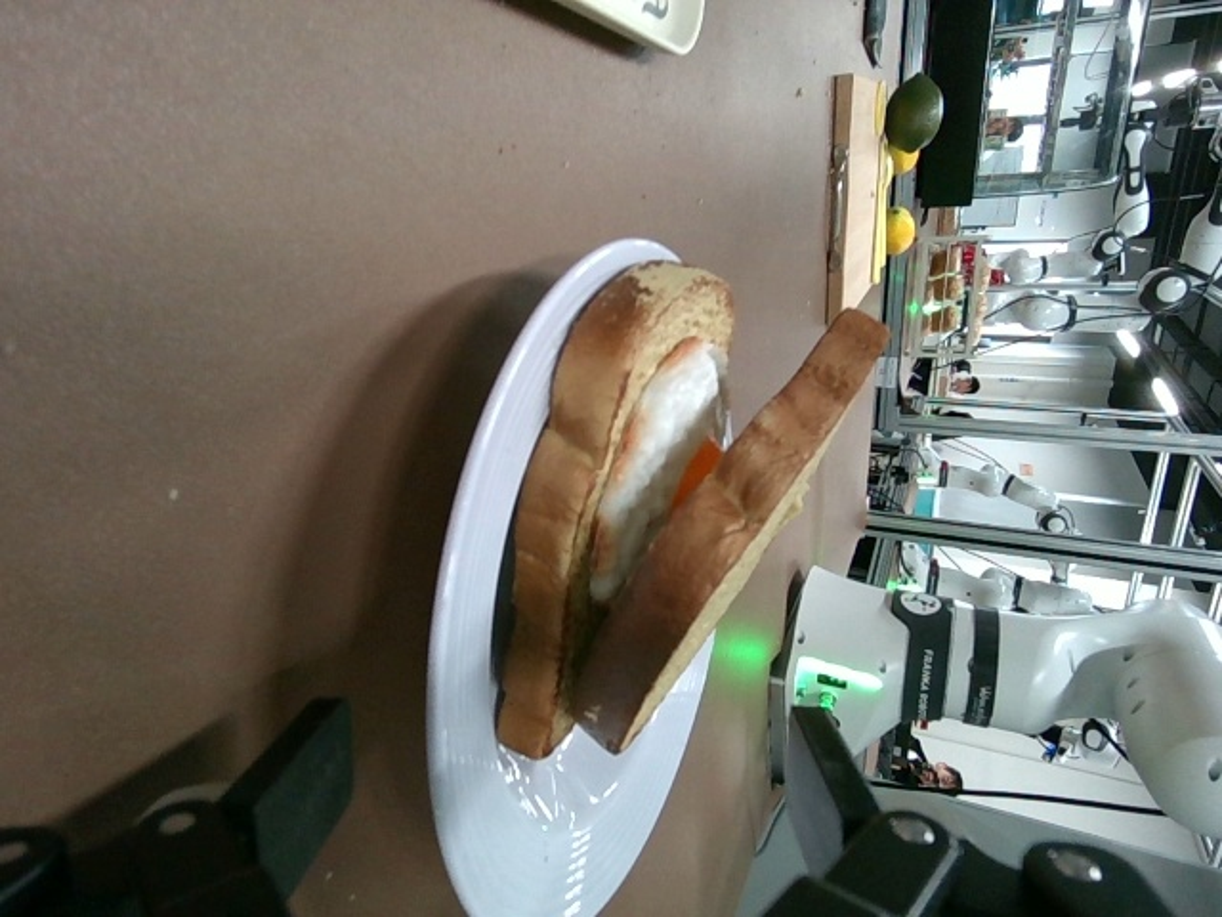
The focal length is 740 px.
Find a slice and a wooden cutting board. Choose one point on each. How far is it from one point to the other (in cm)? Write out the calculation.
Slice: pixel (697, 564), depth ≈ 18.0 cm
Wooden cutting board: pixel (860, 100), depth ≈ 73.7 cm
Difference across the image ≈ 45.1 cm
Depth difference = 73.7 - 18.0 = 55.7 cm
Straight-line distance = √(difference across the image² + depth difference²) = √(45.1² + 55.7²) = 71.7 cm
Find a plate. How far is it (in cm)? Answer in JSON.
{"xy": [541, 835], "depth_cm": 22.1}
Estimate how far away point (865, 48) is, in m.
0.841
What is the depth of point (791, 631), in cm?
71.7
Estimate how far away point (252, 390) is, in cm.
14.4
